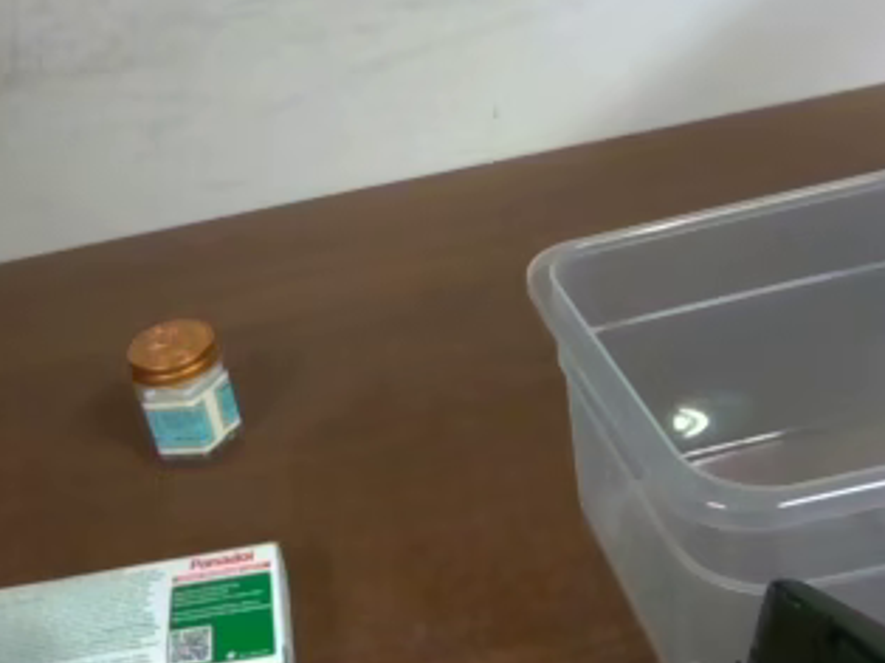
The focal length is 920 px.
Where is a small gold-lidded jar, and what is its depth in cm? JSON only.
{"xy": [178, 368], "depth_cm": 38.7}
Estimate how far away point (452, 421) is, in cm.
39.8
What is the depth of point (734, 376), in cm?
31.8
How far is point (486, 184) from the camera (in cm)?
59.9
